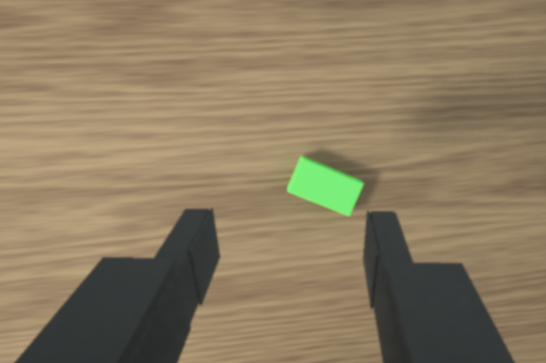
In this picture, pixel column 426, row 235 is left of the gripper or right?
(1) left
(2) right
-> 2
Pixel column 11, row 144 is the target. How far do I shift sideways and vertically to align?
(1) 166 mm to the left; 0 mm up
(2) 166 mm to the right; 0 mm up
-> 1
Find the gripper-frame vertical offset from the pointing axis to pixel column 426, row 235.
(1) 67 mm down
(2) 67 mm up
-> 1
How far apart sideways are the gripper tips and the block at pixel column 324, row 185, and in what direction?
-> 13 mm to the right.
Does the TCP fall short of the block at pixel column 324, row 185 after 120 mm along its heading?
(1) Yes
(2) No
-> 2
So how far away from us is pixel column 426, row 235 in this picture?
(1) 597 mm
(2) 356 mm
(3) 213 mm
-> 3
